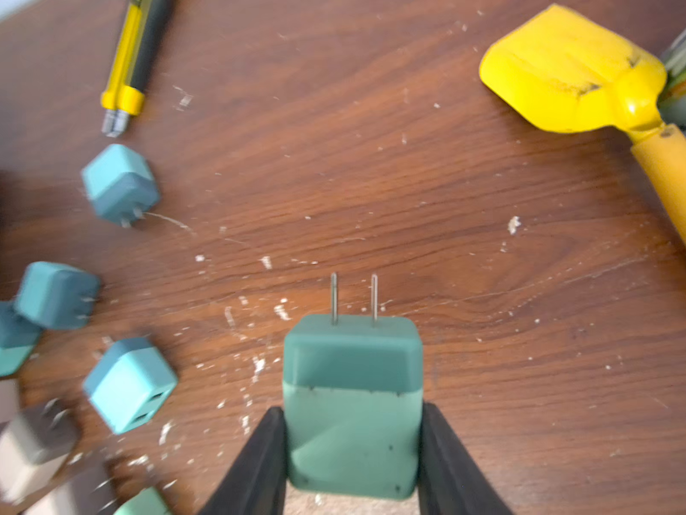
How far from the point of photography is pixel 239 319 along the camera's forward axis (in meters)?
0.216

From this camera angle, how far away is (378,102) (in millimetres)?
225

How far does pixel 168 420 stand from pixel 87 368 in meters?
0.093

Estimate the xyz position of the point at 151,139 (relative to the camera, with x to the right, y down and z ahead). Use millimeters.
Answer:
(-184, -105, 275)

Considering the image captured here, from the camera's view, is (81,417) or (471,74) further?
(81,417)

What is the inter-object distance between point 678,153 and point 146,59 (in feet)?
1.304

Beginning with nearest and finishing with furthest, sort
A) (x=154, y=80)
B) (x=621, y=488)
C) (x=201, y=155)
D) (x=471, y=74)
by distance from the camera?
(x=621, y=488) < (x=471, y=74) < (x=201, y=155) < (x=154, y=80)

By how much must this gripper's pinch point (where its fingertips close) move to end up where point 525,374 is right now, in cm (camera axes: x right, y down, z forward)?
(10.6, 1.2, 7.2)

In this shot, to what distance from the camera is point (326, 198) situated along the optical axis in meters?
0.219

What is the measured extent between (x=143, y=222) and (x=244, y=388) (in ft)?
0.550

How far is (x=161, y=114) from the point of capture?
0.278m

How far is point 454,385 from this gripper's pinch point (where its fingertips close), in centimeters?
10.6

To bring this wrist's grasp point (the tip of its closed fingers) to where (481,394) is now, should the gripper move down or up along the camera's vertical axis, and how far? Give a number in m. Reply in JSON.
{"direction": "down", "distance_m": 0.024}

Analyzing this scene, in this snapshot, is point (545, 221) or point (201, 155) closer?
point (545, 221)

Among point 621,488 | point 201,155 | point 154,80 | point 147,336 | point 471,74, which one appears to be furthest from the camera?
point 154,80

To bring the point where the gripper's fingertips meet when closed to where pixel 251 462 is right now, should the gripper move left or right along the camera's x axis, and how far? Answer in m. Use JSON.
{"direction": "left", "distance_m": 0.022}

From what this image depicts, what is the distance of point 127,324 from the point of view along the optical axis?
23.9 cm

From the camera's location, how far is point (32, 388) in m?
0.249

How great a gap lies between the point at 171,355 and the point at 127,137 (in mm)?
208

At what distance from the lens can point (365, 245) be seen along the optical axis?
0.671 ft

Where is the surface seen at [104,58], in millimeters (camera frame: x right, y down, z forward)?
(-265, -206, 319)

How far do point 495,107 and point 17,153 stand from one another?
48.8 centimetres

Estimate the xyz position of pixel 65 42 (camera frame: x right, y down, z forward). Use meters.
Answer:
(-0.332, -0.239, 0.343)

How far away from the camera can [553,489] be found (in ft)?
0.504

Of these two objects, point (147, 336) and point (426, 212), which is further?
point (147, 336)

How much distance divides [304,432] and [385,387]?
0.088 feet

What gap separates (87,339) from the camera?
0.245 m
